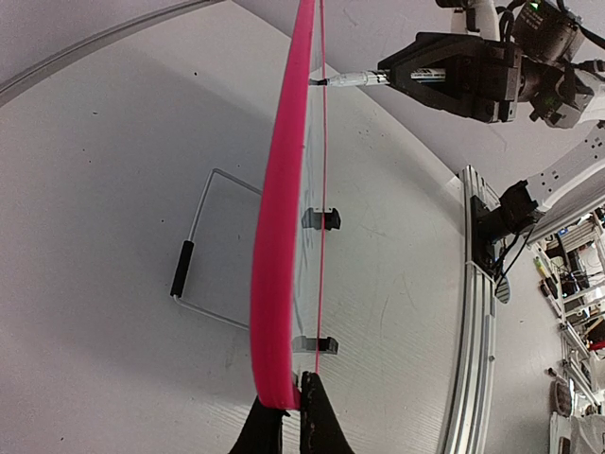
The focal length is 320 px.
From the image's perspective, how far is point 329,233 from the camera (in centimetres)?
41.0

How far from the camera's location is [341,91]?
2.002ft

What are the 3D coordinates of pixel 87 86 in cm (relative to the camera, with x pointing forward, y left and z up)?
(32.5, 26.2, 17.1)

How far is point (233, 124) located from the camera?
0.415 metres

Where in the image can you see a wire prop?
(180,270)

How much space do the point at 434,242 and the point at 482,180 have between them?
0.366m

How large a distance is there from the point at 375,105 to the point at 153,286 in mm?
581

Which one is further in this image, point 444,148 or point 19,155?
point 444,148

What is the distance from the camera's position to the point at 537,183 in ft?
1.572

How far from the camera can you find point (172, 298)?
27.4 cm

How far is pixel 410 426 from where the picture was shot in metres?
0.327

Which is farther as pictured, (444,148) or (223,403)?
(444,148)

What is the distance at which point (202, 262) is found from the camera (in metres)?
0.306

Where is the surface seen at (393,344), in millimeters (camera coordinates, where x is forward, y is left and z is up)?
(375, -126, -156)

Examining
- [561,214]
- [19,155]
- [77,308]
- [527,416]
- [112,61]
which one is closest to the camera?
[77,308]

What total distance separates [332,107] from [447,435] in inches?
22.35

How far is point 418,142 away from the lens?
674 millimetres

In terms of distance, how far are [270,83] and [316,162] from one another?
6.50 inches
